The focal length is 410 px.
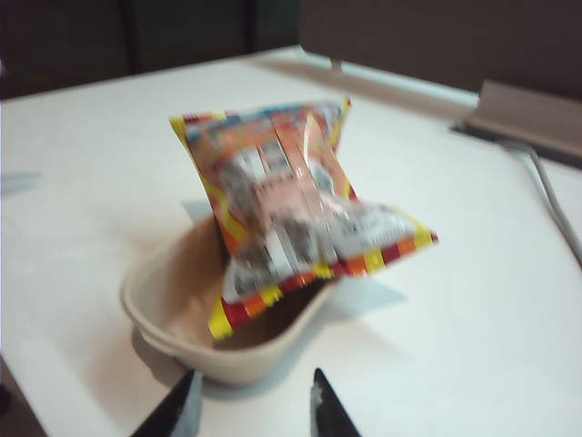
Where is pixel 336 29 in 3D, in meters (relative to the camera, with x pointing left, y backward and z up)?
(-0.077, -0.804, 0.363)

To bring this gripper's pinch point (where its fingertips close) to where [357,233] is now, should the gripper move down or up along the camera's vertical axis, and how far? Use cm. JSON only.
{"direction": "up", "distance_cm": 2.8}

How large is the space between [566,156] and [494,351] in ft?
1.279

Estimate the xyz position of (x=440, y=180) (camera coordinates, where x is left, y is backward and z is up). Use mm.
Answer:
(-162, -466, 41)

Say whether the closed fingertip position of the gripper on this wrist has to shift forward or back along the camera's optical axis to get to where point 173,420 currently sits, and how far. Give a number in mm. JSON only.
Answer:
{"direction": "back", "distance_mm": 19}

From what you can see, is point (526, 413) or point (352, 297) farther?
point (352, 297)

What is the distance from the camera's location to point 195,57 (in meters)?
3.359

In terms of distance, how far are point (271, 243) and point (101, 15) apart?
119.09 inches

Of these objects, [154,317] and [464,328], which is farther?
[464,328]

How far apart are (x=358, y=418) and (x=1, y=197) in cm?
38.8

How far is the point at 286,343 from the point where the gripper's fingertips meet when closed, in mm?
116

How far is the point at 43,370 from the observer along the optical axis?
0.244 meters

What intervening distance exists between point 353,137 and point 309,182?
352 millimetres

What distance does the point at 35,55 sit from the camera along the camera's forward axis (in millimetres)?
2462

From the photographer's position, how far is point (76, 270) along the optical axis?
318 mm

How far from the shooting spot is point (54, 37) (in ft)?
8.206

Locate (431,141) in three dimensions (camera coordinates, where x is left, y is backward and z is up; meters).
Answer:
(-0.183, -0.562, 0.102)

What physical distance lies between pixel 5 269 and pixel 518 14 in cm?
67.8

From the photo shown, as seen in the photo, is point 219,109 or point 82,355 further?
point 219,109

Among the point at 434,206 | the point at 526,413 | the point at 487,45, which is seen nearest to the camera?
the point at 526,413

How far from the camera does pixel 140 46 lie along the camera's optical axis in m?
2.966

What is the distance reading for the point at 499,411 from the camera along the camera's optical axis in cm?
23.3

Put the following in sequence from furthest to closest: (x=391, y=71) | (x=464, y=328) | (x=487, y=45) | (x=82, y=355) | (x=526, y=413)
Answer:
(x=391, y=71)
(x=487, y=45)
(x=464, y=328)
(x=82, y=355)
(x=526, y=413)

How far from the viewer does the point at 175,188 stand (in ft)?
1.405

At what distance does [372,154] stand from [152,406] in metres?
0.386

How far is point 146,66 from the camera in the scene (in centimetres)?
306.6

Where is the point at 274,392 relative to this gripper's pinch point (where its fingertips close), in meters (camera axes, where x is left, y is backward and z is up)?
(0.004, -0.141, -0.063)
